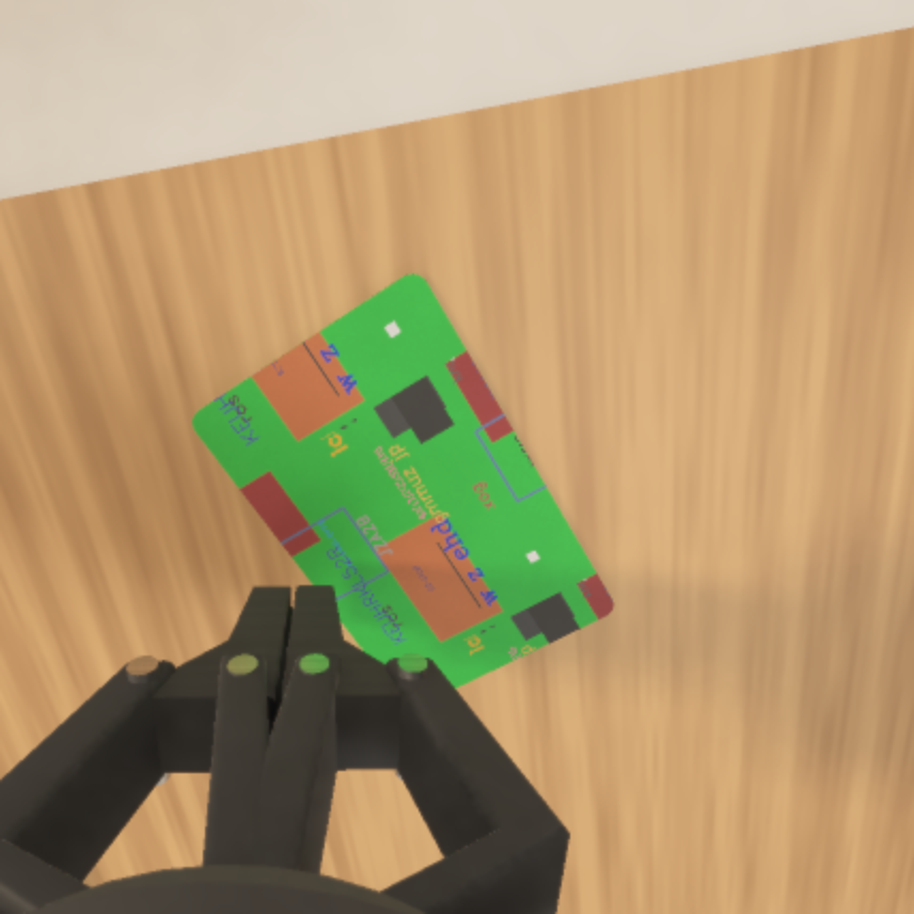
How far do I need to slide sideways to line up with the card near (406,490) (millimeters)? Close to 23 millimeters right.
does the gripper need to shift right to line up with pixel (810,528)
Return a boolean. True
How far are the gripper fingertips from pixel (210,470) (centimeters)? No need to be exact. About 3 centimeters from pixel (210,470).
